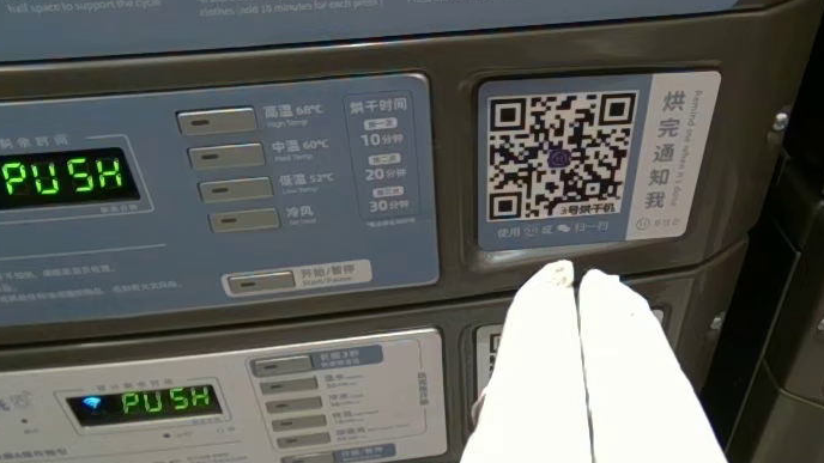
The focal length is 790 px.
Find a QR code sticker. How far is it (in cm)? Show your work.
Location: (558, 133)
Endpoints: (488, 158), (629, 154)
Size in the image = √((629 − 488)² + (158 − 154)²) = 141 px
Actual size ≈ 6.2 cm
Distance from the camera = focal length × actual size ÷ size in the image = 790 × 6.2 ÷ 141 = 34.7 cm
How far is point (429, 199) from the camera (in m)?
0.334
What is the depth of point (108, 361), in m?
0.374
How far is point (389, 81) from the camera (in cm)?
29.2
